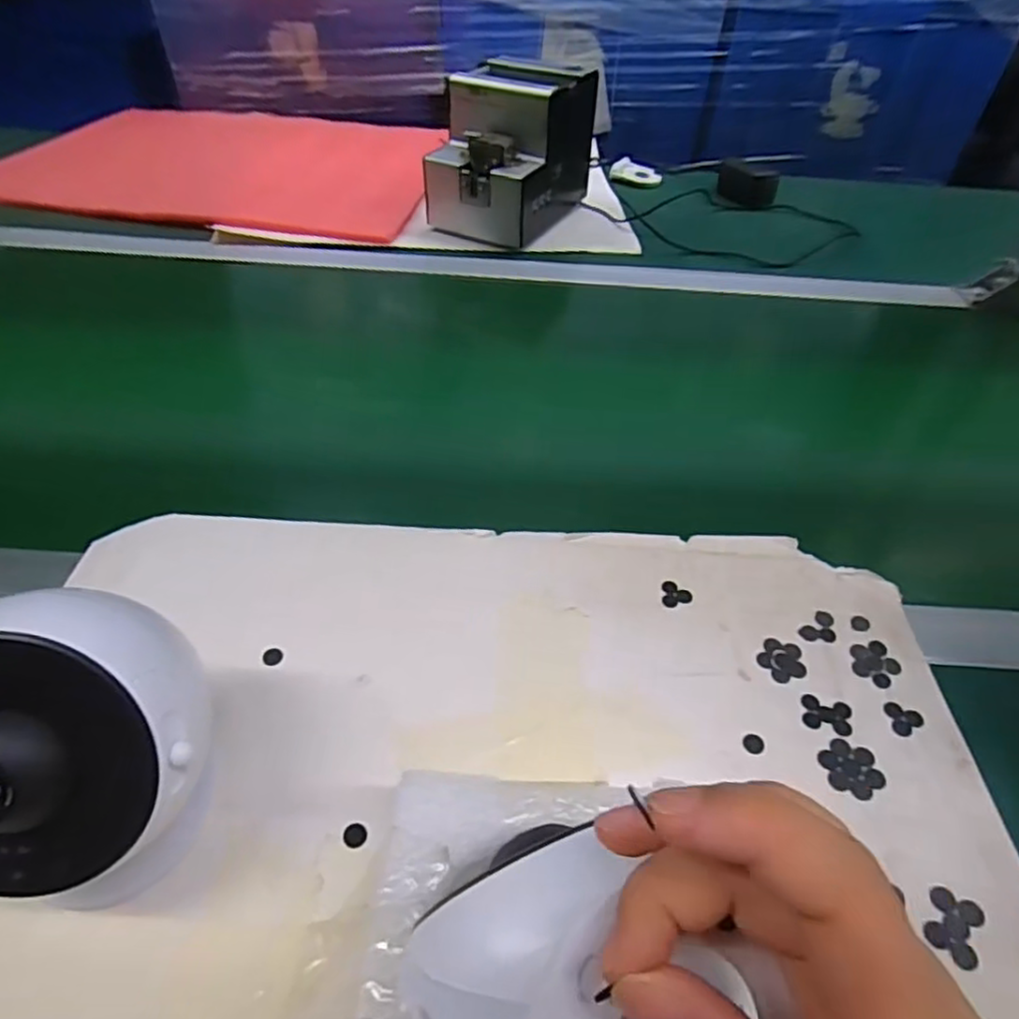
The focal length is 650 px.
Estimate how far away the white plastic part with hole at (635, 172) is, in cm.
91.4
